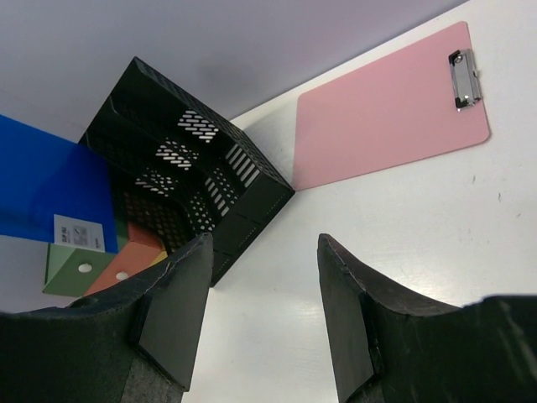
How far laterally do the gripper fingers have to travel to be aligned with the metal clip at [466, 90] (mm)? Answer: 263 right
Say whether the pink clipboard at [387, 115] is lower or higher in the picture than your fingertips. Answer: higher
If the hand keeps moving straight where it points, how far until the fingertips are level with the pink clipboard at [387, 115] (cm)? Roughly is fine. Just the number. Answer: 36
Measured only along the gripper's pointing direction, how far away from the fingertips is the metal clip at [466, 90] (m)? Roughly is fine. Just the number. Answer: 0.32
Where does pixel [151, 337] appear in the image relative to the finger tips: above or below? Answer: below
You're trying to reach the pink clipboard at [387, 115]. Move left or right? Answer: right
